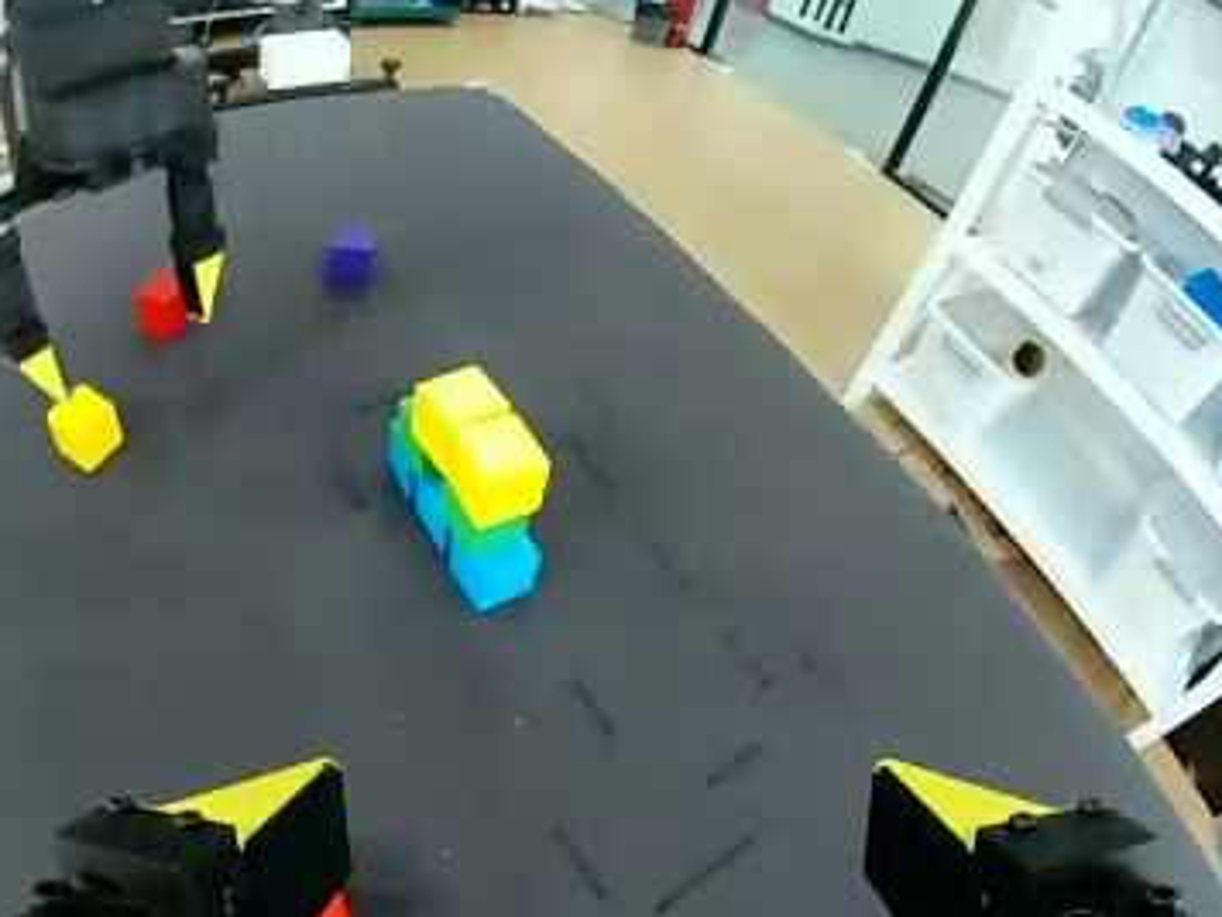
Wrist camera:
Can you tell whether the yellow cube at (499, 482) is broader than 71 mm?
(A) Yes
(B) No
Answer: (B) No
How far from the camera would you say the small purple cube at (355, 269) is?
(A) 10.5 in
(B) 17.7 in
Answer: (B) 17.7 in
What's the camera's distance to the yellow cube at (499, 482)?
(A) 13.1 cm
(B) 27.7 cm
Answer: (B) 27.7 cm
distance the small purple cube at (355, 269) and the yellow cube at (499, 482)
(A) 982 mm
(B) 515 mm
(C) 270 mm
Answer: (C) 270 mm
